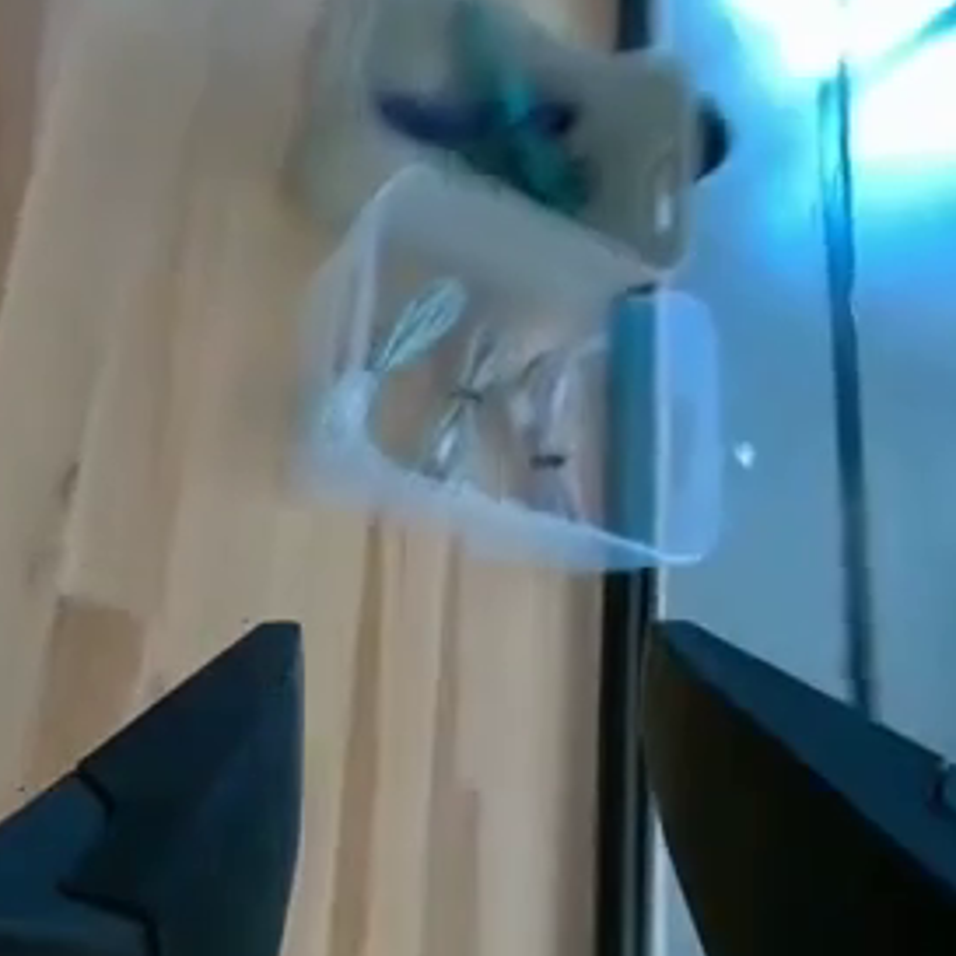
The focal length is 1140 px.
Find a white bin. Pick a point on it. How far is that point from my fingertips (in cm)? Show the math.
Where the fingertips would meet: at (493, 664), depth ≈ 10.9 cm
White bin: at (551, 281), depth ≈ 55.6 cm
Ahead = object depth - fingertip depth = 55.6 - 10.9 = 44.7 cm
Right of the fingertips ≈ 7.2 cm
Down from the fingertips ≈ -11.1 cm
Total distance = sqrt(ahead^2 + right^2 + down^2) = sqrt(44.7^2 + 7.2^2 + (-11.1)^2) = 46.6 cm
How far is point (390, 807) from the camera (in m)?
0.487
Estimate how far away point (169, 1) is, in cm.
53.2
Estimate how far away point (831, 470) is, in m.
2.052
